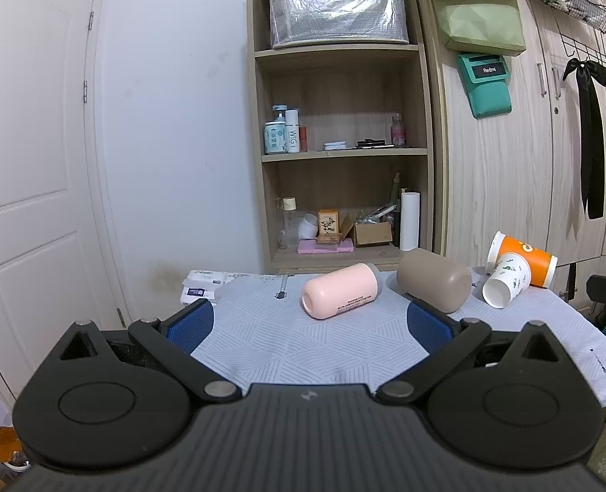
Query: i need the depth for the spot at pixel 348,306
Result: 0.426 meters.
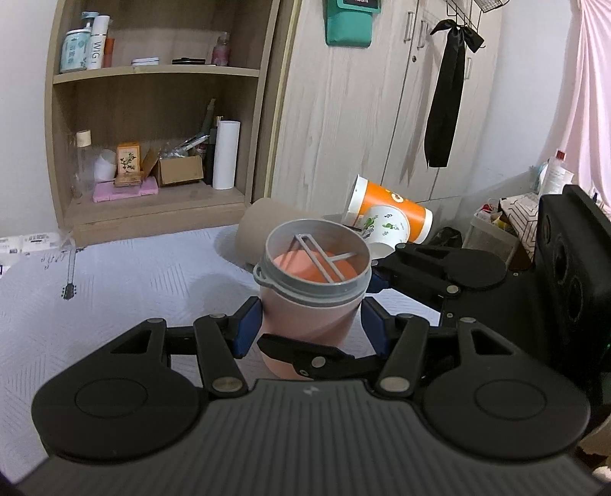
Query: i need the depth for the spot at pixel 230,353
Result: 0.074 meters.
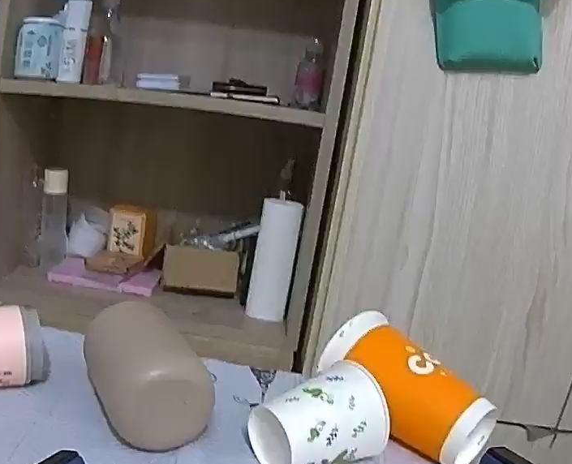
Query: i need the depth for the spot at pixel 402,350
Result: 0.465 meters.
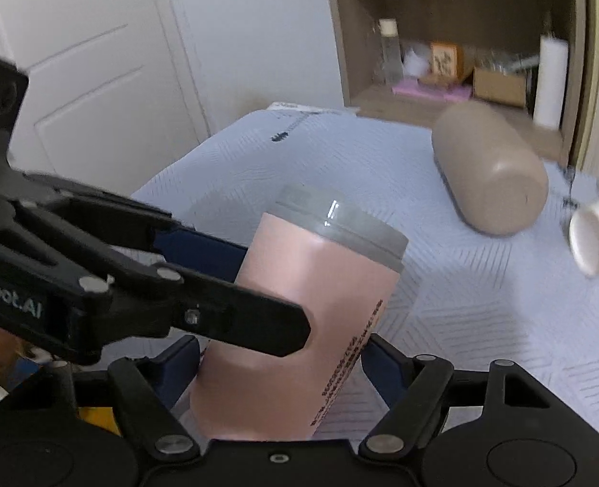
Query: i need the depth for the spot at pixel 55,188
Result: 0.139 meters.
